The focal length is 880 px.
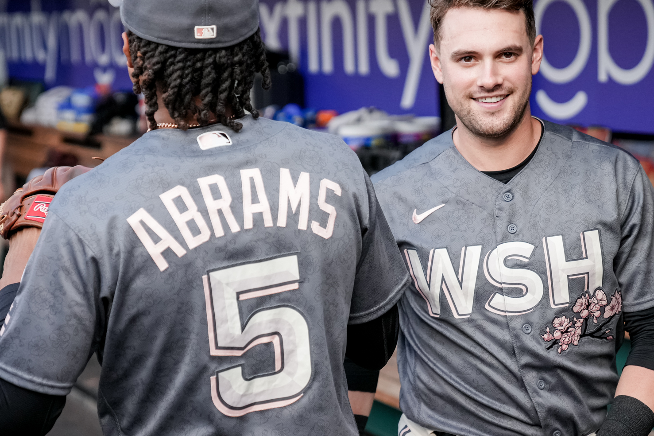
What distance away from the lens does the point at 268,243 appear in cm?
130

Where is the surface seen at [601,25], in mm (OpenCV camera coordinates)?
(1118, -782, 3563)

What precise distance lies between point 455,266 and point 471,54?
41 cm

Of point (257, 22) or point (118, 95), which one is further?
point (118, 95)

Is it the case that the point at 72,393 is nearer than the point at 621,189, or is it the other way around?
the point at 621,189

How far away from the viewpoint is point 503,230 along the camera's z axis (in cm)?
170

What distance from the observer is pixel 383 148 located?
3978 mm

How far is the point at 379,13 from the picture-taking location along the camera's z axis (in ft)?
15.0

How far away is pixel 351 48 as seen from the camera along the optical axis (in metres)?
4.78

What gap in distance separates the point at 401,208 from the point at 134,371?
71cm

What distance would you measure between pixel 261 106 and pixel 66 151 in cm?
127

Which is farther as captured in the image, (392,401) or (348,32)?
(348,32)

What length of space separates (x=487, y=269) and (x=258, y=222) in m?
0.59

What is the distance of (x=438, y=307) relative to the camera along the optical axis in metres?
1.73

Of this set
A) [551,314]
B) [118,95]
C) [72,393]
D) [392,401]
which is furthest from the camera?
[118,95]

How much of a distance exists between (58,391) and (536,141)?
41.4 inches

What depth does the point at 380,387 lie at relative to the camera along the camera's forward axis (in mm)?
3501

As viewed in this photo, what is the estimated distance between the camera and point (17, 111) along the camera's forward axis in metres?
7.42

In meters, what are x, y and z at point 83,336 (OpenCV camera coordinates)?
(-0.34, 0.17, 1.23)

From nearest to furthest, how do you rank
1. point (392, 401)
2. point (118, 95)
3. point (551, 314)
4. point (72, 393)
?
point (551, 314) → point (392, 401) → point (72, 393) → point (118, 95)

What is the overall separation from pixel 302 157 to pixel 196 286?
0.85 feet

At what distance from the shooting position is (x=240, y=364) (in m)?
1.32

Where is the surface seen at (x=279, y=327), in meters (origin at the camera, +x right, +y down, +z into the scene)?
(-0.07, 0.17, 1.33)
